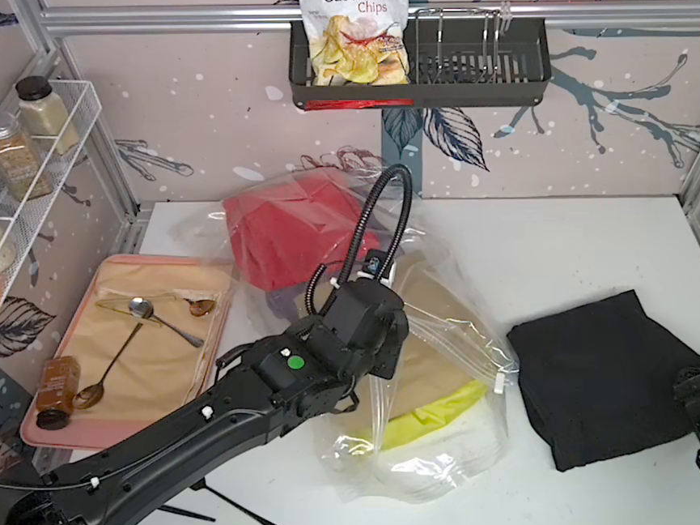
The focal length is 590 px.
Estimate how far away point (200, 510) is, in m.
0.845
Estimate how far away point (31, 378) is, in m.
0.945
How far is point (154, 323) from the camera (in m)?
1.042
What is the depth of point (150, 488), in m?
0.450
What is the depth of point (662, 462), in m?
0.869
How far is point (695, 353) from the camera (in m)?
0.910
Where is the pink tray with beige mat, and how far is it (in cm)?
(146, 334), 102.7 cm
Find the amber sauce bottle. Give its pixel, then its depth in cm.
(60, 377), 93.2 cm
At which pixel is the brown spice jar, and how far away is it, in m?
(23, 170), 0.770 m
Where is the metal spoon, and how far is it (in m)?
(90, 394), 0.939 m
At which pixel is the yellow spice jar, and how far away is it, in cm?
(43, 113), 81.8 cm
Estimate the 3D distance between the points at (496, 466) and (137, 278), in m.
0.720
